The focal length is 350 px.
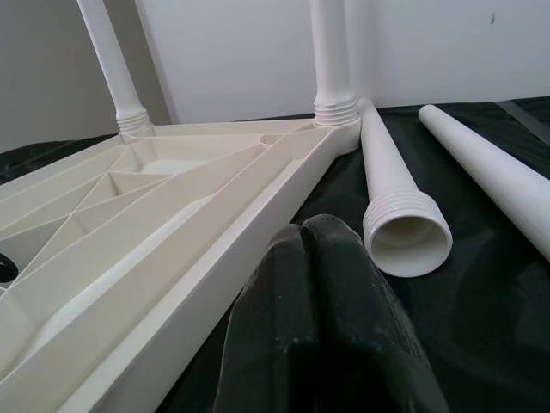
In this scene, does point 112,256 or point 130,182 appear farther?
point 130,182

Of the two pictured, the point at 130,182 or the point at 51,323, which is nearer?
the point at 51,323

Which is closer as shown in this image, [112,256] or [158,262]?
[158,262]

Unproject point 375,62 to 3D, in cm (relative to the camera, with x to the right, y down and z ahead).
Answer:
(15.5, -21.1, 53.2)

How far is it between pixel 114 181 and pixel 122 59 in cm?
23.3

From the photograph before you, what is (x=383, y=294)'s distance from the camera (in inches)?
2.39

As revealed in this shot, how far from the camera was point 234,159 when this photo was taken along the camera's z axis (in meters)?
0.350

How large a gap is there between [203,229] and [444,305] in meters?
0.138

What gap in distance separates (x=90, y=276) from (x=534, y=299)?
0.261 m

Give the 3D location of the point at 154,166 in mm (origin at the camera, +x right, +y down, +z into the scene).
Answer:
(-164, -47, 476)

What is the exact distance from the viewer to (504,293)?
0.557ft

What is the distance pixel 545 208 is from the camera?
0.179m

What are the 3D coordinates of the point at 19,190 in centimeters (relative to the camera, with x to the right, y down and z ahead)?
(-25.0, -1.0, 34.0)

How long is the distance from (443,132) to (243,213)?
0.707 feet

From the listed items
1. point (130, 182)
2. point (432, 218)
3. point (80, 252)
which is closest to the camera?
point (432, 218)

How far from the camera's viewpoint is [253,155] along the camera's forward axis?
35.7 centimetres

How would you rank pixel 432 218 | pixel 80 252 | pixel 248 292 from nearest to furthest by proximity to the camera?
1. pixel 248 292
2. pixel 432 218
3. pixel 80 252

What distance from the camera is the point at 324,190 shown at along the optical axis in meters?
0.308

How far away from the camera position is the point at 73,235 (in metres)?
0.268

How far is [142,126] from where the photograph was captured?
1.652 feet

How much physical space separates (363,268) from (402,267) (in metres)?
0.135

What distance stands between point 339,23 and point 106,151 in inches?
12.67

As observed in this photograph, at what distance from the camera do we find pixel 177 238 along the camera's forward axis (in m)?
0.196
